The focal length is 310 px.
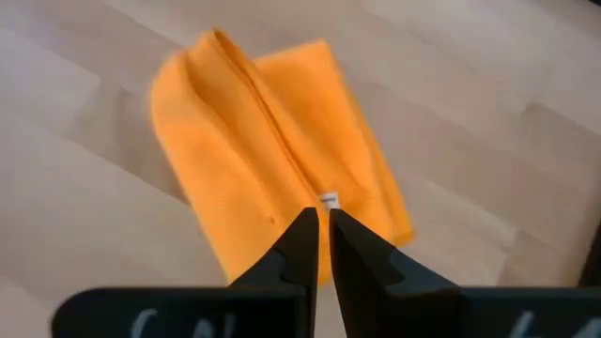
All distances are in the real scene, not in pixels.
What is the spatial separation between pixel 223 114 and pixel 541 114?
23.6cm

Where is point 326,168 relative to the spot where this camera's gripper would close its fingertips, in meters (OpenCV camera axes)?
(0.006, -0.020, 0.080)

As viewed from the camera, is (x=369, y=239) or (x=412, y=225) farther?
(x=412, y=225)

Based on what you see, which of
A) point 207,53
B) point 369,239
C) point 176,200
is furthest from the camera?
point 176,200

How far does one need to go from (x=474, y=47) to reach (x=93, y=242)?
0.306 metres

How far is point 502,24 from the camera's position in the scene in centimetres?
23.8

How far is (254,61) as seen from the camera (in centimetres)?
21.4

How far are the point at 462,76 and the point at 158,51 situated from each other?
225 millimetres

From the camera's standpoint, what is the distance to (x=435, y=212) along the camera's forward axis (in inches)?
8.47

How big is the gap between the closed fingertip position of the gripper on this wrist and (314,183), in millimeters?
79

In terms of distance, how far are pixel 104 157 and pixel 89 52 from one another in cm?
7.7

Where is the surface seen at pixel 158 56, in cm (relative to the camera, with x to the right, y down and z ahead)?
(-10.1, -8.1, 21.8)

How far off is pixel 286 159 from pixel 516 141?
17.7cm

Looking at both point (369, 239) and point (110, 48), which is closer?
point (369, 239)

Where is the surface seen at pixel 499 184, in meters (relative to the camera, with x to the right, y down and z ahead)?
(0.146, 0.010, 0.222)

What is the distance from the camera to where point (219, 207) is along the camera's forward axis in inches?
7.12

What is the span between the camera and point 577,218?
0.224 meters

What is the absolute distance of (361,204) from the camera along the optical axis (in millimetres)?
195

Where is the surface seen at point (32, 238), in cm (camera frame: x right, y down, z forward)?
(-17.2, 4.4, 19.5)

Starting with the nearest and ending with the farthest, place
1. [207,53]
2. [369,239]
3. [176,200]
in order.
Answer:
[369,239] → [207,53] → [176,200]

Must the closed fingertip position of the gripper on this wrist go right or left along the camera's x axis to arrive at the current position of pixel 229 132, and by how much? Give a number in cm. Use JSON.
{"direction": "left", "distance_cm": 5.2}

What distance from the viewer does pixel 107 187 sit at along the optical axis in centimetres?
20.3

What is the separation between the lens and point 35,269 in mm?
193

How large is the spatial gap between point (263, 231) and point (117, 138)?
0.122 metres

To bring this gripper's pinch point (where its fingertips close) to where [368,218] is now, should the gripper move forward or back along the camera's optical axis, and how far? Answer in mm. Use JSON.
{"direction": "forward", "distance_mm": 85}

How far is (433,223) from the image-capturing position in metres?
0.214

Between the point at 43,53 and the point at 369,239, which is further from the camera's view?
the point at 43,53
